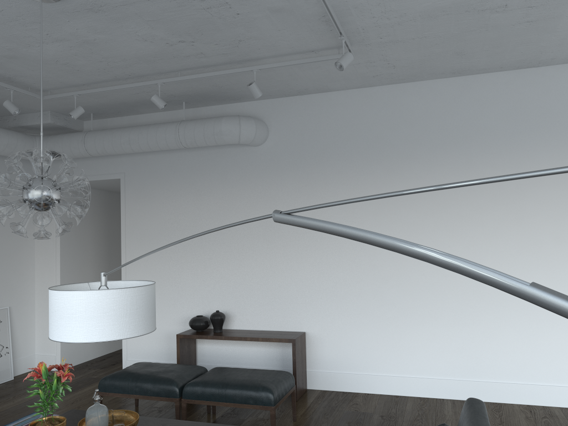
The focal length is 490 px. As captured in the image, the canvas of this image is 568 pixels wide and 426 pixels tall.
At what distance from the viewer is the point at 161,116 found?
19.8 feet

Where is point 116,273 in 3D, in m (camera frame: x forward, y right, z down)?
(7.52, -2.56, 0.92)

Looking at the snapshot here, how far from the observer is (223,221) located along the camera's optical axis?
572 cm

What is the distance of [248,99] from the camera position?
5597 mm

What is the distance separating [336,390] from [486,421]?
2.87 metres

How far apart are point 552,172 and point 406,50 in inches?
151

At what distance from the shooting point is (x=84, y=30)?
3.65 meters

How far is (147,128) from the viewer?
18.4ft

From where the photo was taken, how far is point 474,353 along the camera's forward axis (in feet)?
15.9

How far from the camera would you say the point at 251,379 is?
4.09m

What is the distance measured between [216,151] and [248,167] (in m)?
0.46

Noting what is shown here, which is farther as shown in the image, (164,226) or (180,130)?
(164,226)

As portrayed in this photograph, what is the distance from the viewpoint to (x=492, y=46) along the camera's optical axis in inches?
165

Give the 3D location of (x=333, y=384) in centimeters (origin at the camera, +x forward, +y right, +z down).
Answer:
(524, 53, 182)

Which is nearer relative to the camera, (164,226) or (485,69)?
(485,69)

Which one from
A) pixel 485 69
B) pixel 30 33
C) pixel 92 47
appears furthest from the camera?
pixel 485 69

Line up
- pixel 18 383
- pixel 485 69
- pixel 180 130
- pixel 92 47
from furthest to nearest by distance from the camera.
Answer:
pixel 18 383 > pixel 180 130 > pixel 485 69 > pixel 92 47

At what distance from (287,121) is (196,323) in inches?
97.2

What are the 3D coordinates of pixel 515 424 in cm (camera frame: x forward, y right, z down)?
(420, 198, 181)

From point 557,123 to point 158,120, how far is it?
14.3 ft

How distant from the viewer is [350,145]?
5.29 meters

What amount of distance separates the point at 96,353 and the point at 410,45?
230 inches

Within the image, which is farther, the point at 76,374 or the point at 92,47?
the point at 76,374
